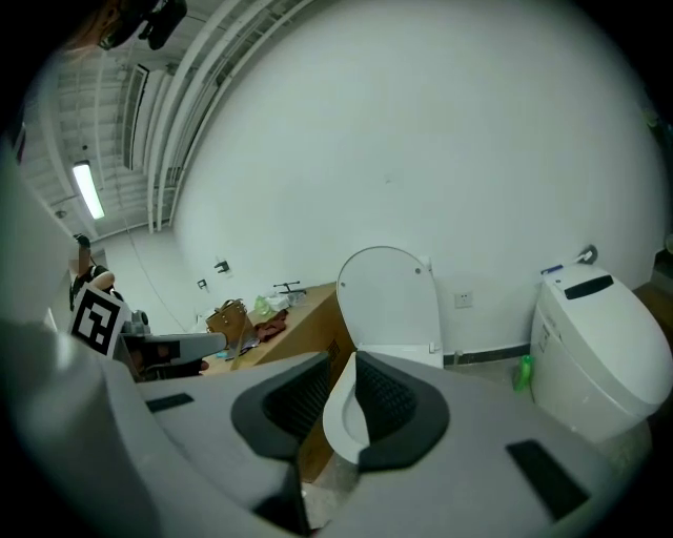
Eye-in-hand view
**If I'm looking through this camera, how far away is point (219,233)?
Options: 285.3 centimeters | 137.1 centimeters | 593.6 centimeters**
137.1 centimeters

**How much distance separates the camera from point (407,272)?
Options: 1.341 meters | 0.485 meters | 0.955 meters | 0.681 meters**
0.485 meters

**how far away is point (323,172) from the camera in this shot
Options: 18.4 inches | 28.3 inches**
28.3 inches

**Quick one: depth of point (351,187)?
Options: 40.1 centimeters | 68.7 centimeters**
68.7 centimeters

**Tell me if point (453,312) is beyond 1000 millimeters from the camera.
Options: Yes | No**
No

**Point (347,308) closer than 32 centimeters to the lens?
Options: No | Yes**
No

